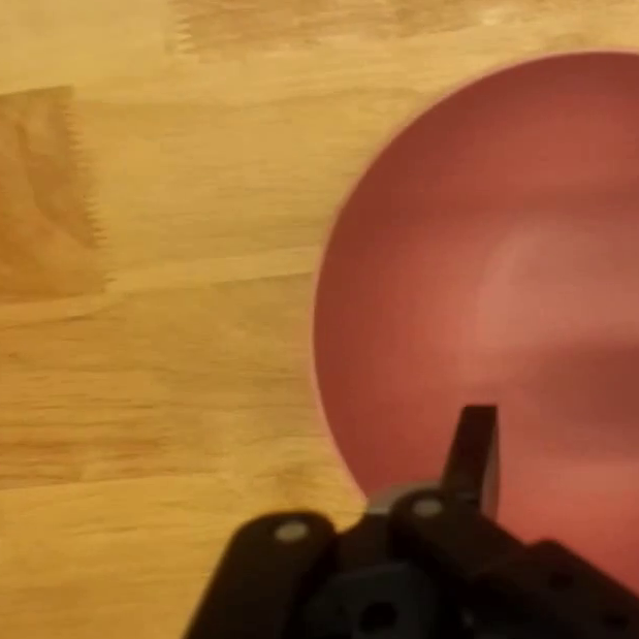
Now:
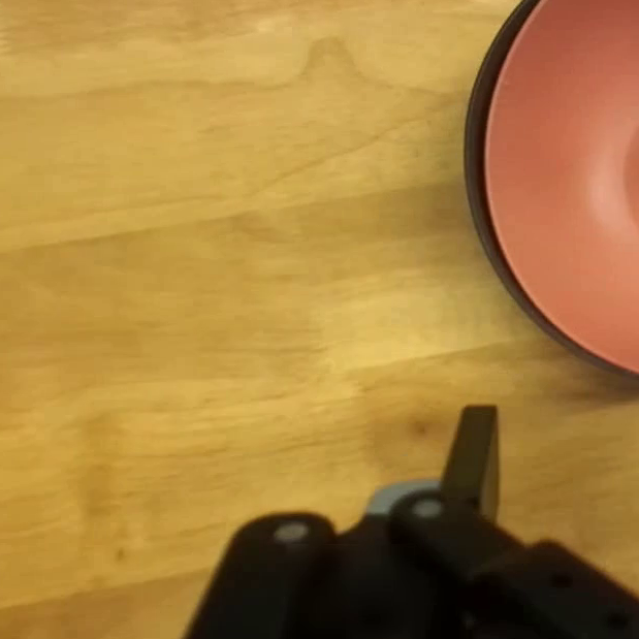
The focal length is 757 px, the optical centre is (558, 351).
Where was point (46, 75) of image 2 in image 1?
[235, 78]
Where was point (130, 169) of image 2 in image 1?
[329, 197]
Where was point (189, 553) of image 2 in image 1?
hidden
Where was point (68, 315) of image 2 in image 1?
[265, 358]
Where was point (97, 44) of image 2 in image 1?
[291, 40]
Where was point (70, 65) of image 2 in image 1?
[261, 66]
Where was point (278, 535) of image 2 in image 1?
on the gripper
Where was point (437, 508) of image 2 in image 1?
on the gripper
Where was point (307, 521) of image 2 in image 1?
on the gripper
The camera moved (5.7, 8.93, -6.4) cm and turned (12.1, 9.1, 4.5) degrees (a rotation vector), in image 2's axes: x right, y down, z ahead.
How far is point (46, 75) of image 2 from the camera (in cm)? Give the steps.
Same point in image 1: (235, 78)
Lens distortion: small
With the camera's turn undone = (235, 78) rotated by (-12.1, -9.1, -4.5) degrees = (87, 264)
Shift in y = 264 - 75 = 189 px
Pixels from centre = 264 - 351 = -87 px
Depth = (focal length * move down - pixels from centre * move ahead) / shift = (757 * 8.93 - (-87) * (-6.4)) / 189 = (6760.01 - 556.8) / 189 = 6203.21 / 189 = 32.8 cm
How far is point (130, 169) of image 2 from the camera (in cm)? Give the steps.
Same point in image 1: (329, 197)
Lens distortion: small
With the camera's turn undone = (329, 197) rotated by (-12.1, -9.1, -4.5) degrees = (190, 379)
Shift in y = 379 - 169 = 210 px
Pixels from centre = 379 - 351 = 28 px
Depth = (focal length * move down - pixels from centre * move ahead) / shift = (757 * 8.93 - 28 * (-6.4)) / 210 = (6760.01 - (-179.2)) / 210 = 6939.21 / 210 = 33.0 cm
